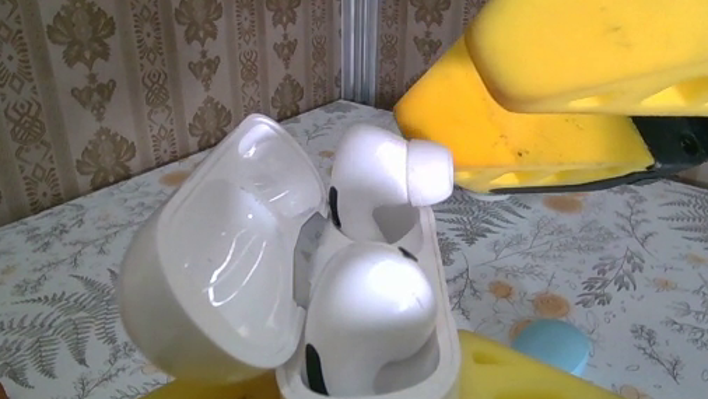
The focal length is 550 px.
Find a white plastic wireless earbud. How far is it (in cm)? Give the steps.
Position in the image: (374, 308)
Edge pixels: (307, 319), (435, 319)
Apparent span = 435 - 307 = 128 px
Real span: about 1.4 cm
Distance from the camera = focal length * real span / apparent span = 550 * 1.4 / 128 = 6.0 cm
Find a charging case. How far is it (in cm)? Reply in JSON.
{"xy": [213, 296], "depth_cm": 5.4}
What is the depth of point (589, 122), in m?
0.124
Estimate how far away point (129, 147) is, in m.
0.603
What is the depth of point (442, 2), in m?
0.781
